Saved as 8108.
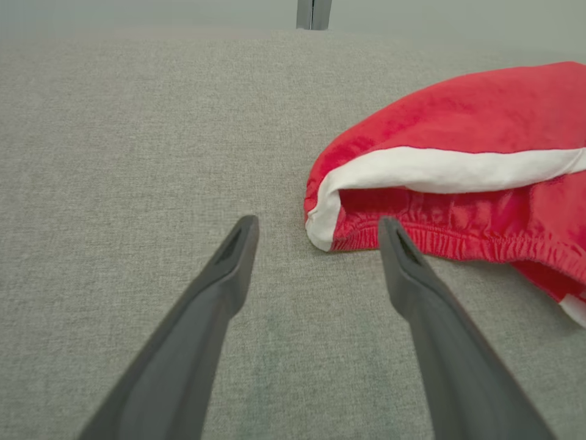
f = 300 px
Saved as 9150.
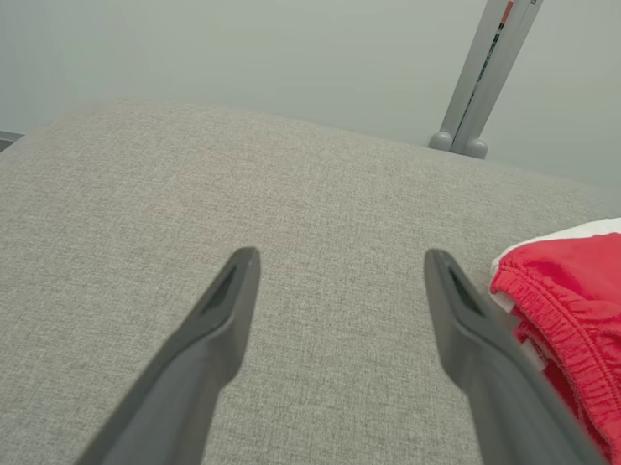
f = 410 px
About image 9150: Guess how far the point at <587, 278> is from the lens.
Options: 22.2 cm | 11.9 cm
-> 22.2 cm
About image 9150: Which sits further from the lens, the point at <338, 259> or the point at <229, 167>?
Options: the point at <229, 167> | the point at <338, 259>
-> the point at <229, 167>
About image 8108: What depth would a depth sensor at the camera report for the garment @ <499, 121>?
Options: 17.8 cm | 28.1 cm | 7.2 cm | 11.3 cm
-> 17.8 cm
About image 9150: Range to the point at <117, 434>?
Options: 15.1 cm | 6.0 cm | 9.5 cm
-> 6.0 cm
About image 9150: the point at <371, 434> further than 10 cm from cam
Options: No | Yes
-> Yes
